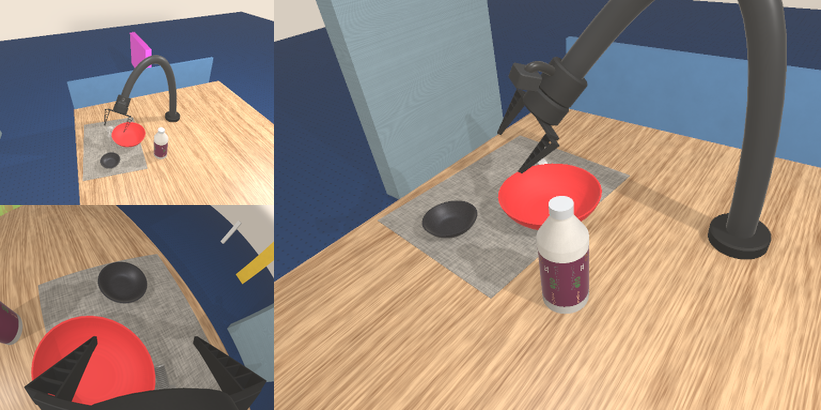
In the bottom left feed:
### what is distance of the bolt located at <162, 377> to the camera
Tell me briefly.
I'd estimate 7.7 inches.

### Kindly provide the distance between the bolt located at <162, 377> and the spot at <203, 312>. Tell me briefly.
roughly 7.4 inches

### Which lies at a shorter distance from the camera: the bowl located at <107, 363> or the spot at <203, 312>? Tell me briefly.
Pretty sure it's the bowl located at <107, 363>.

